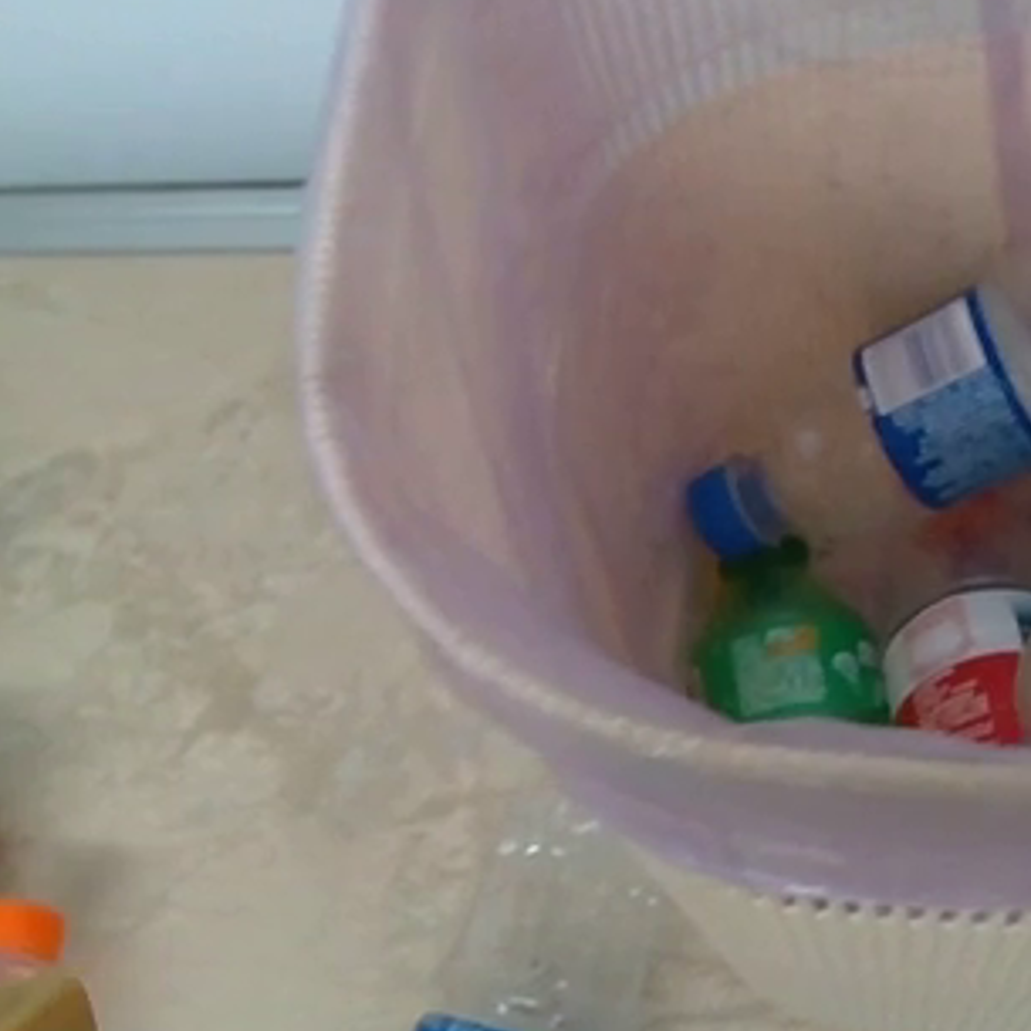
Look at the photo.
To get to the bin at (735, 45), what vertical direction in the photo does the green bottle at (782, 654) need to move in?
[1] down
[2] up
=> [2]
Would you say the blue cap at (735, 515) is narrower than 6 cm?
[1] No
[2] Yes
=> [2]
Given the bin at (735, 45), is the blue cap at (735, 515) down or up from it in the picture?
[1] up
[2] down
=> [2]
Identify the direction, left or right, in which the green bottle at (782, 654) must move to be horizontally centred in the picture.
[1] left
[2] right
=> [1]
